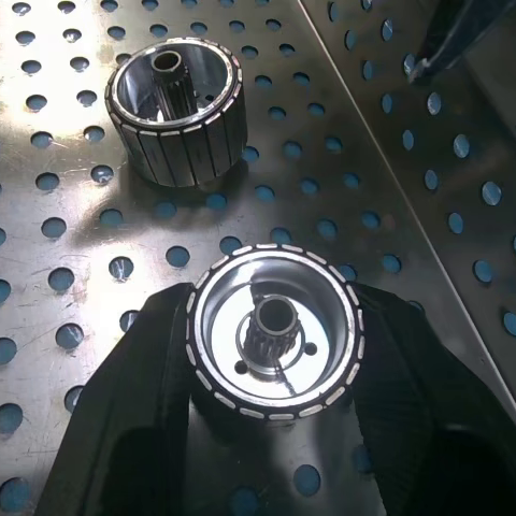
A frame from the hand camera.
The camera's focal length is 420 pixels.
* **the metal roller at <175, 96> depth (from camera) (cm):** 11.0
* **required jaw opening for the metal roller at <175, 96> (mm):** 35
